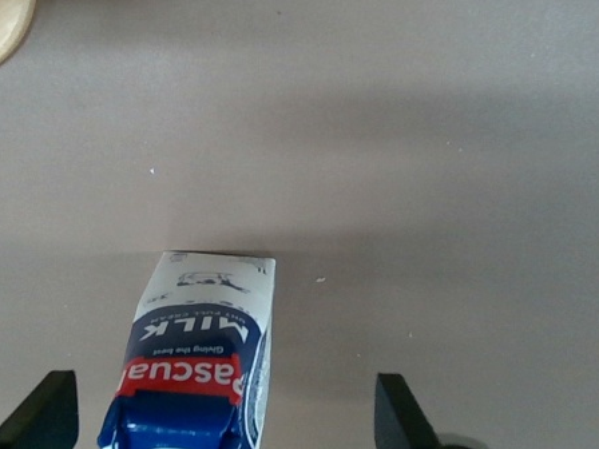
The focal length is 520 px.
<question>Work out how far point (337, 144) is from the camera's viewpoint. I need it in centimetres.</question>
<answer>33.2</answer>
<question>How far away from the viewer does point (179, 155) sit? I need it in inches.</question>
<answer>12.8</answer>
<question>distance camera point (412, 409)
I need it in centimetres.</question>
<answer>13.3</answer>
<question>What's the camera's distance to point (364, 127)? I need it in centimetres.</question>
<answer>33.0</answer>
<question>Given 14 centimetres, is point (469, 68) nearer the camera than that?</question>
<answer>no</answer>
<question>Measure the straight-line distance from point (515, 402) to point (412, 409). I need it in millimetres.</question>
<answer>304</answer>
